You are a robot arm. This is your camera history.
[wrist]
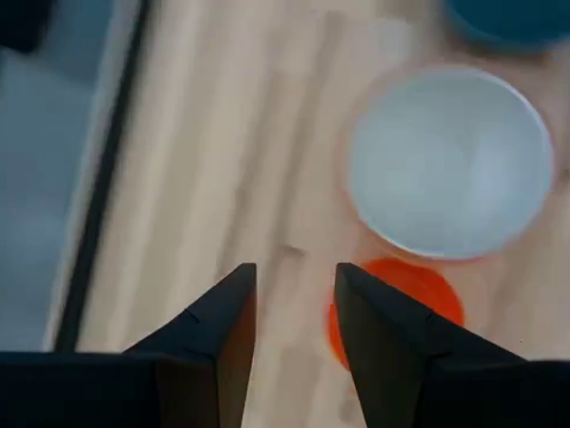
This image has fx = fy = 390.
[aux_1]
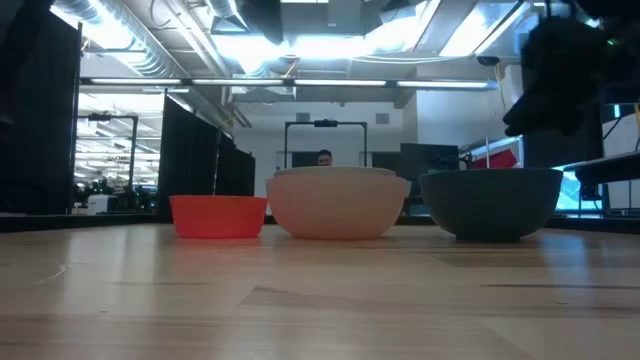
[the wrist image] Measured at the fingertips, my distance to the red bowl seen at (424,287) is 29 cm.
